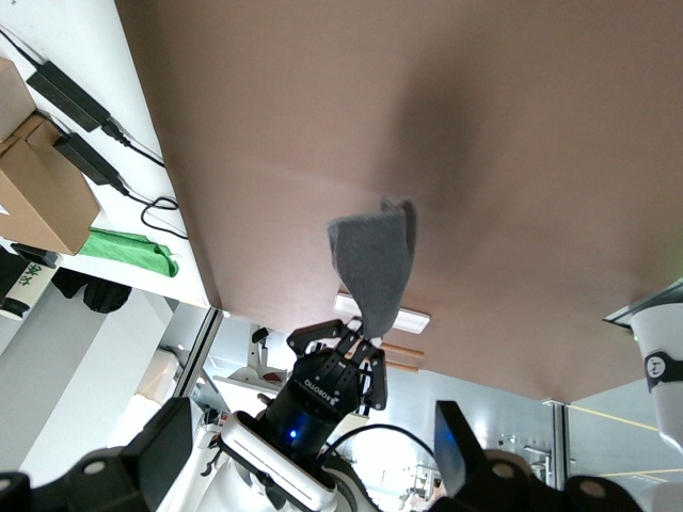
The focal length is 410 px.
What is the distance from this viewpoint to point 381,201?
2.287 ft

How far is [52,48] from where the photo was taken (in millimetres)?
586

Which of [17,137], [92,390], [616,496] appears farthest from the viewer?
[92,390]

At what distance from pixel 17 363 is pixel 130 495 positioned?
2.638 m

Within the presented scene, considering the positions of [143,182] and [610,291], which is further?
[143,182]

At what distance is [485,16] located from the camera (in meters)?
0.419

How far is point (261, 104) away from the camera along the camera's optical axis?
583 millimetres

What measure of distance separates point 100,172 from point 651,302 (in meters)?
1.052

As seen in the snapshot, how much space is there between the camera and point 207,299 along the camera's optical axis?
124.9cm

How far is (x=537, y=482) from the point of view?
105mm

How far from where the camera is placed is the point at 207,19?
19.51 inches

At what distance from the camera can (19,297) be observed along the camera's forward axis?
1.512 m

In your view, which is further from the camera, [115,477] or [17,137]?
[17,137]

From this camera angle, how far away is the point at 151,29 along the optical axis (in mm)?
524

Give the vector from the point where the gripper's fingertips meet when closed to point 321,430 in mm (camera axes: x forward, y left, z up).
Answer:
(298, 14, -134)

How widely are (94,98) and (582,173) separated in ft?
2.420

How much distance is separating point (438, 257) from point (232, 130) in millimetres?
432

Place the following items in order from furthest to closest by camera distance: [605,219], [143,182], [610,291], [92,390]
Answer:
[92,390] → [143,182] → [610,291] → [605,219]

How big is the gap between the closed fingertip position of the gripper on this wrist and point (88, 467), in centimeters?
8.1

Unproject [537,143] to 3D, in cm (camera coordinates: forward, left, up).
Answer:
(53.1, -25.0, 14.8)

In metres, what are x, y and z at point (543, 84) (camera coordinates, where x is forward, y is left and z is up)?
(0.464, -0.226, 0.196)

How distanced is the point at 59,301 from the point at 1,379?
44.6 centimetres

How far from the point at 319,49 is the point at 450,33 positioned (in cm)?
15.4

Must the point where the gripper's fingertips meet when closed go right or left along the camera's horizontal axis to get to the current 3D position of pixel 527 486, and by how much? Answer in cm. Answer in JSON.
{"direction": "right", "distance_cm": 5.6}

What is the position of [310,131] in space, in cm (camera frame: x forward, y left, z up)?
(60.6, 5.0, 18.5)

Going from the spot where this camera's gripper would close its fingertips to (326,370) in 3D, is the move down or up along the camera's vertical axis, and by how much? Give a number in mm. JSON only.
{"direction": "down", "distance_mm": 74}

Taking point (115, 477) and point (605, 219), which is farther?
point (605, 219)
